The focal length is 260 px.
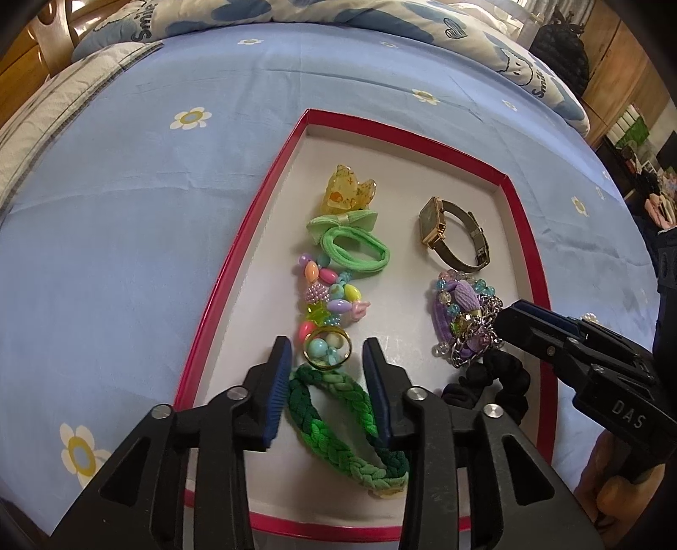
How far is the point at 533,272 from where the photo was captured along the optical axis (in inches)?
6.32

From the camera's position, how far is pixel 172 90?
0.233 metres

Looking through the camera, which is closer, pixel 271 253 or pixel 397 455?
pixel 397 455

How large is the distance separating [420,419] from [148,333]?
0.140 m

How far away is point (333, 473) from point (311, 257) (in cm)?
11.8

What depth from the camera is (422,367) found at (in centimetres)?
13.8

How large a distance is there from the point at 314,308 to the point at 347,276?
3.1 centimetres

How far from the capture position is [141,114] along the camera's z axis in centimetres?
20.8

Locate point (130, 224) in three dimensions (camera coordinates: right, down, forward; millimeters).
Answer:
(-144, -40, 149)

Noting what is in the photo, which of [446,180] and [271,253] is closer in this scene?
[271,253]

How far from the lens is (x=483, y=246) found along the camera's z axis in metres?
0.177

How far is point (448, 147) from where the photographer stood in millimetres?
206

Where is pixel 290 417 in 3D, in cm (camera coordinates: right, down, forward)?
(-1.8, 6.8, 11.4)

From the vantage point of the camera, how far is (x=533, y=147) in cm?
31.8

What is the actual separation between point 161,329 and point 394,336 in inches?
5.23

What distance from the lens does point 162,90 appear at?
233 mm

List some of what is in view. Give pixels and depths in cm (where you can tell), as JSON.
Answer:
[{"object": "green braided band", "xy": [339, 427]}, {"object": "gold watch", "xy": [455, 237], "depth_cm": 18.6}, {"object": "gold ring", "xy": [328, 348]}, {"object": "green hair tie", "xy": [353, 248]}, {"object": "red-rimmed tray", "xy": [237, 250], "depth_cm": 13.0}, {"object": "colourful bead bracelet", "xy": [328, 296]}]
